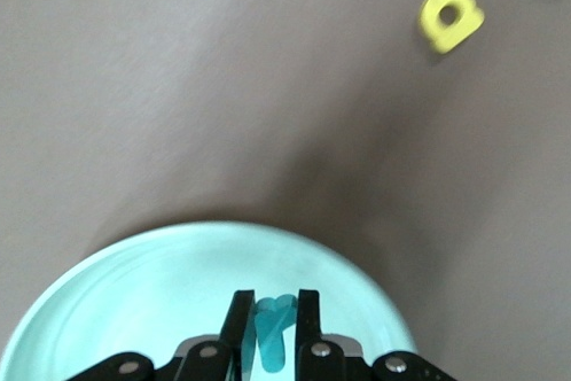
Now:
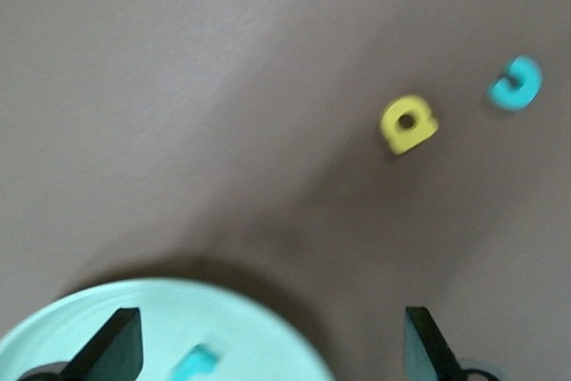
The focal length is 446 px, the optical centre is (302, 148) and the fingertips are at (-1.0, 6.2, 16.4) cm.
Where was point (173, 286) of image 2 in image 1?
[217, 232]
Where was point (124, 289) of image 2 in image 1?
[157, 241]
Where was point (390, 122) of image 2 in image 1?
[430, 18]
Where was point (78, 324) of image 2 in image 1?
[110, 288]
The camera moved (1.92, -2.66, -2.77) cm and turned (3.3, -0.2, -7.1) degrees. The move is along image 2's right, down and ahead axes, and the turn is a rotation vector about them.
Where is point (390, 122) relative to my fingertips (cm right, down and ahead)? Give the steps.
In image 1: (430, 18)
Lens distortion: small
Without the rotation = (430, 18) rotated by (-3.3, 0.2, 7.1) degrees = (443, 62)
Parallax in y = 62 - 122 = -60 px
Pixels from centre = 62 - 148 = -86 px
Depth = (focal length * move down - pixels from centre * move ahead) / parallax = (446 * (-2.66) - (-86) * (-2.77)) / (-60) = (-1186.36 - 238.22) / (-60) = -1424.58 / (-60) = 23.7 cm
Right of the camera = (x - centre x) * depth / focal length = (390 - 302) * 23.7 / 446 = 4.7 cm
Down from the camera = (y - centre y) * depth / focal length = (122 - 148) * 23.7 / 446 = -1.4 cm
From the fingertips = (right, down, depth) - fingertips = (4.7, -1.4, 23.7) - (-1.0, 6.2, 16.4) = (5.7, -7.6, 7.3) cm
Is that point where the fingertips would close? no
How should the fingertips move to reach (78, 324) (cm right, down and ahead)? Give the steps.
In image 1: (110, 288)
Lens distortion: small
Without the rotation = (110, 288) rotated by (-3.3, 0.2, 7.1) degrees = (91, 291)
Parallax in y = 291 - 324 = -33 px
Pixels from centre = 291 - 148 = 143 px
Depth = (focal length * move down - pixels from centre * move ahead) / parallax = (446 * (-2.66) - 143 * (-2.77)) / (-33) = (-1186.36 - (-396.11)) / (-33) = -790.25 / (-33) = 23.9 cm
Right of the camera ~ -12.2 cm
Down from the camera ~ 9.5 cm
From the fingertips = (right, down, depth) - fingertips = (-12.2, 9.5, 23.9) - (-1.0, 6.2, 16.4) = (-11.2, 3.3, 7.5) cm
Is that point where the fingertips would close? no
